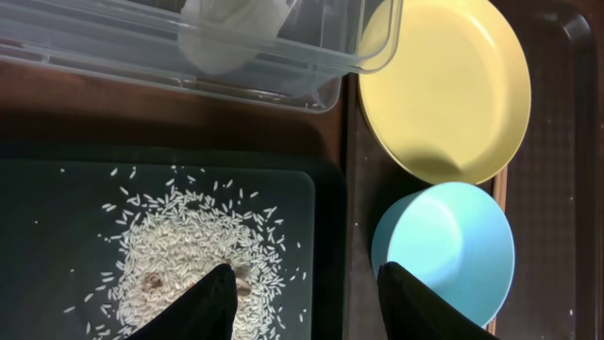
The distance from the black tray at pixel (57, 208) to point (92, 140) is 49 mm.
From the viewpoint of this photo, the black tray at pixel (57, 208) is 196 mm away.
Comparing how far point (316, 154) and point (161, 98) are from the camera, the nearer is point (161, 98).
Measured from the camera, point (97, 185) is 204 mm away.
